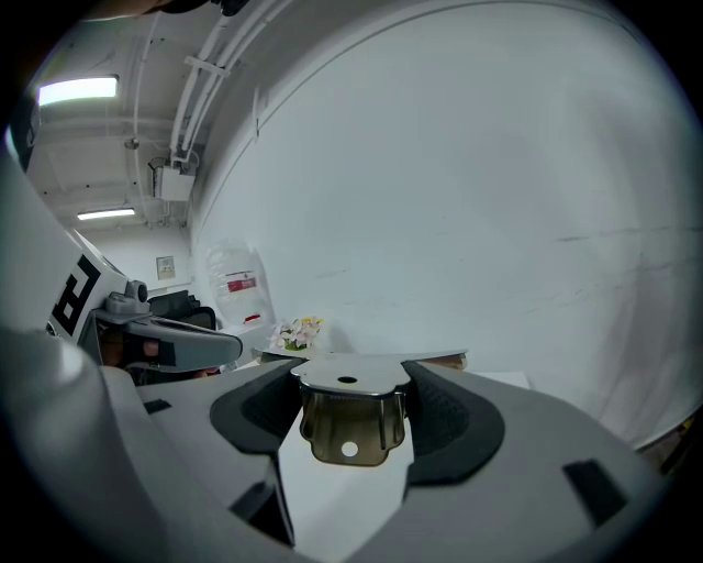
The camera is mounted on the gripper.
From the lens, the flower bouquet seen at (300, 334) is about 48.4 cm away.
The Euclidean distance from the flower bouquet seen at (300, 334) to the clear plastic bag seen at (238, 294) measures 59.2 cm.
